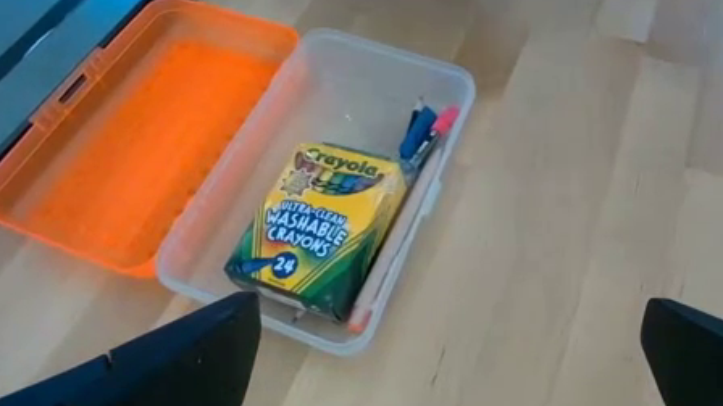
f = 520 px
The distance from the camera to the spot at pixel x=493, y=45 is 43.3cm.
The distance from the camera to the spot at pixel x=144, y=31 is 44.5cm.
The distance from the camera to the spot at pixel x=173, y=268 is 32.9cm.
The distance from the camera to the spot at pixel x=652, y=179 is 35.1cm.
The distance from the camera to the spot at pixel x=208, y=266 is 34.2cm.
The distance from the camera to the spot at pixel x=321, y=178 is 32.5cm.
